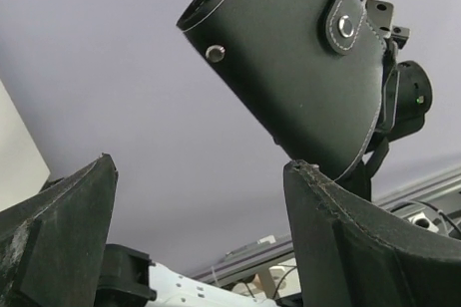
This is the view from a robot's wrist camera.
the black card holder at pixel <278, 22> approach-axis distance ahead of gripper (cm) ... 4
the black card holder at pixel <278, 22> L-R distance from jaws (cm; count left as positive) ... -3
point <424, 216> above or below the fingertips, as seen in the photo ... below
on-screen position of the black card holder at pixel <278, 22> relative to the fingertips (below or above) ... above
